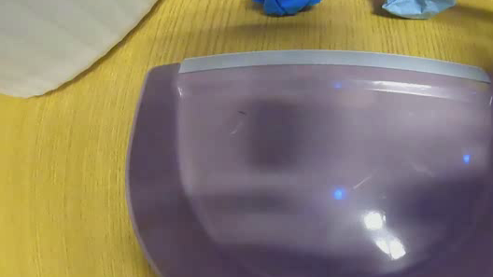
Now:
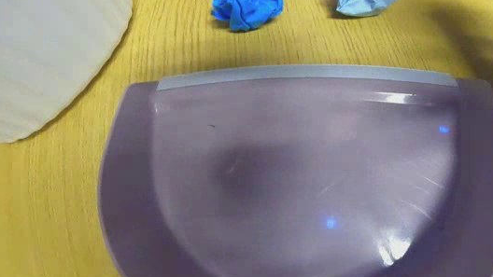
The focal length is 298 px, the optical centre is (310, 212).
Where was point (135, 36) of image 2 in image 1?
[167, 7]
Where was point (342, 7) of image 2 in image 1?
[389, 5]
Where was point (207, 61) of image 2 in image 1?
[235, 39]
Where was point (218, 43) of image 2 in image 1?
[249, 23]
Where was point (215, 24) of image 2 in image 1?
[248, 4]
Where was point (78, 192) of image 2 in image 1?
[82, 157]
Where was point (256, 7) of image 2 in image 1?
out of view
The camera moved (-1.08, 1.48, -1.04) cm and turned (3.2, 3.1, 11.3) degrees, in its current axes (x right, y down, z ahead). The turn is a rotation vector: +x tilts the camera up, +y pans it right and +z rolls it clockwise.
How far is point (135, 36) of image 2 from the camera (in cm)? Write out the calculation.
Same point in image 1: (167, 7)
Lens distortion: too large to triangulate
Estimated depth ≈ 17.9 cm
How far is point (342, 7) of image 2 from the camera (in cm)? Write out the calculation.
Same point in image 1: (389, 5)
Lens distortion: too large to triangulate
Estimated depth ≈ 17.7 cm
